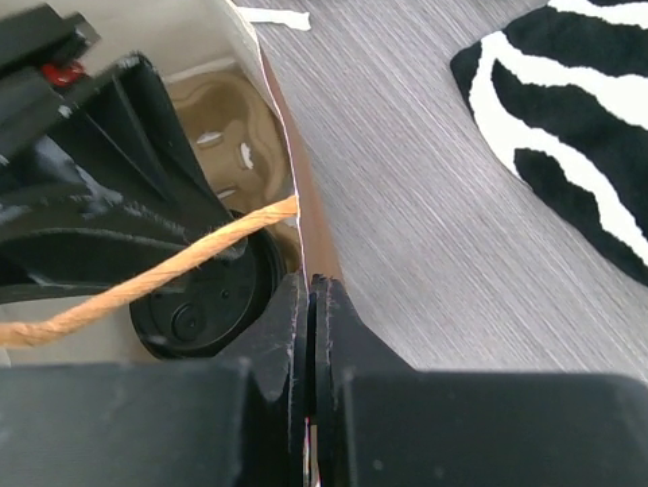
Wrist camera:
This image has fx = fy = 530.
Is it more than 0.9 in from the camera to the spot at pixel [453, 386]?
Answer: yes
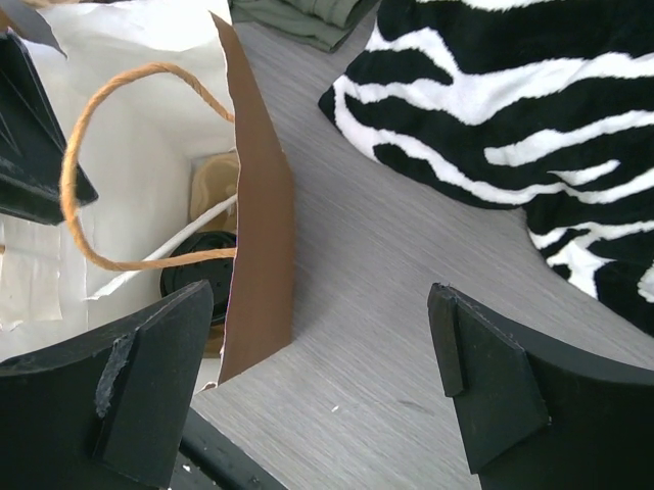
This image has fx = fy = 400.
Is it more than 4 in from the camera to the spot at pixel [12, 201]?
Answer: yes
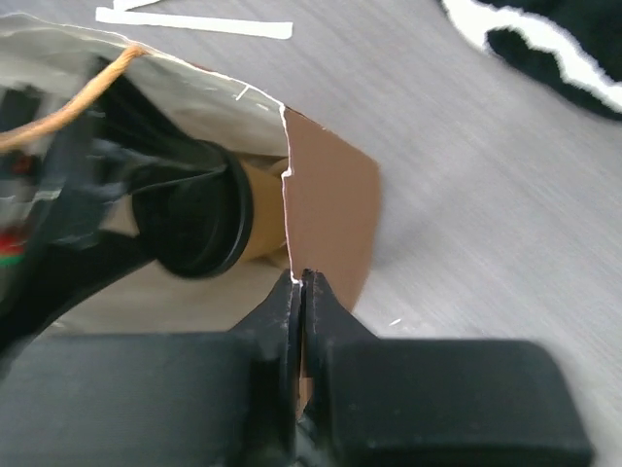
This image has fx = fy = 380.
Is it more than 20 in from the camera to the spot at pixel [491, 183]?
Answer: no
